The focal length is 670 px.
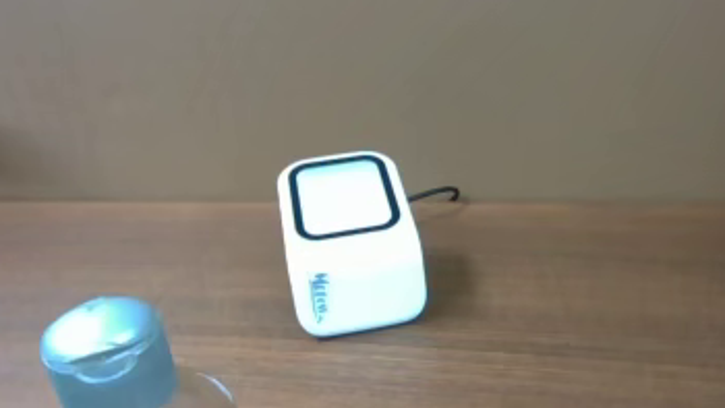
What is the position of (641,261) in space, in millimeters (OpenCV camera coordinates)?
(212, 44, 491)

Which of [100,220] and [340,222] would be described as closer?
[340,222]

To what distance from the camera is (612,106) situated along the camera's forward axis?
56.1 centimetres

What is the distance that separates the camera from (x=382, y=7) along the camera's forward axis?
584 mm

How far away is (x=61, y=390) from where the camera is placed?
182 millimetres

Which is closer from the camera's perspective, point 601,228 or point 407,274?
point 407,274

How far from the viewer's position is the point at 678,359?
0.38 meters

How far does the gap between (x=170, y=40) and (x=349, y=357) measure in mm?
376

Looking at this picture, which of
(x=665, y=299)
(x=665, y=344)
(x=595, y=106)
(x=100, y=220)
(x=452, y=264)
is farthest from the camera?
(x=100, y=220)

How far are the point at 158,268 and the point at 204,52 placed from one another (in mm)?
207

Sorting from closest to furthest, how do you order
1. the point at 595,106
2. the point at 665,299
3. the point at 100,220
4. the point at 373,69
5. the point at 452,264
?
1. the point at 665,299
2. the point at 452,264
3. the point at 595,106
4. the point at 373,69
5. the point at 100,220

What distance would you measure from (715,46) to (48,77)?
628 mm

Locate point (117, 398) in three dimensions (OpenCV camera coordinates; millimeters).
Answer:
(-64, 51, 182)

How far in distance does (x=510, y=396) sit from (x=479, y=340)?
2.35 inches

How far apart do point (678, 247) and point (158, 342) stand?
17.16 inches

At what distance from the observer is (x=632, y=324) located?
423mm

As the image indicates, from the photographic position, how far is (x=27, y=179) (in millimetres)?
780

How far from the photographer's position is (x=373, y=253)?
442mm

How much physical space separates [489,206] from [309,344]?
0.807 ft

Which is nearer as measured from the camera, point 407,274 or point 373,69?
point 407,274

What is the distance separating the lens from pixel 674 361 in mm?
383

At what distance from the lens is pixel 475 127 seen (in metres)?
0.60

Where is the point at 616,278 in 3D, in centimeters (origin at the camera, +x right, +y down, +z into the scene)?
(18.7, 5.5, 47.7)
